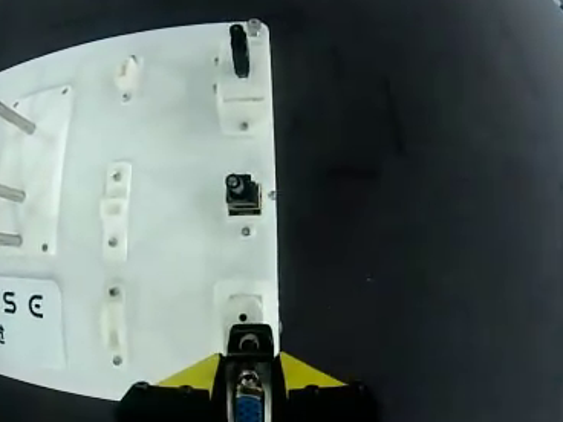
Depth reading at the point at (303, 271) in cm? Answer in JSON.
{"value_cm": 18.5}
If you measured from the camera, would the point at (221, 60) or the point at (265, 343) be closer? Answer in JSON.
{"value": "point at (265, 343)"}
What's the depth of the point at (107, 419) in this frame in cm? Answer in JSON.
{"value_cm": 15.6}
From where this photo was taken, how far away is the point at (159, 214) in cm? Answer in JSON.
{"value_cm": 17.7}
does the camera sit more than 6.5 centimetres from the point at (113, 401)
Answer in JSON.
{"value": true}
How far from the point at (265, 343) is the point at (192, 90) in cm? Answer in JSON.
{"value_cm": 16.0}
